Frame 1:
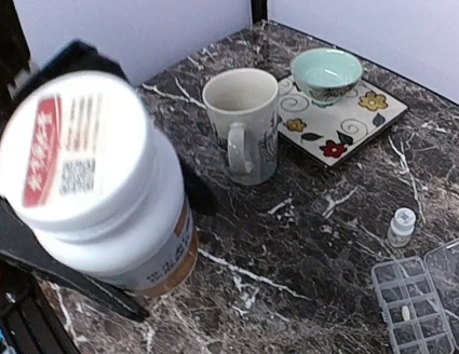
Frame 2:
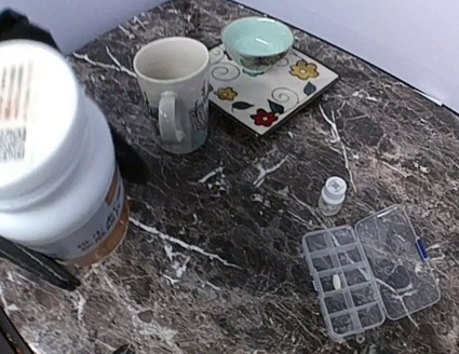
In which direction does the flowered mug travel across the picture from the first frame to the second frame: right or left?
Left
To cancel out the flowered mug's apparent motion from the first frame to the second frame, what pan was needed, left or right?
Left
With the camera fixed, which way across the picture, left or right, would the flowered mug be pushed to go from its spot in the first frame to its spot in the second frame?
Left
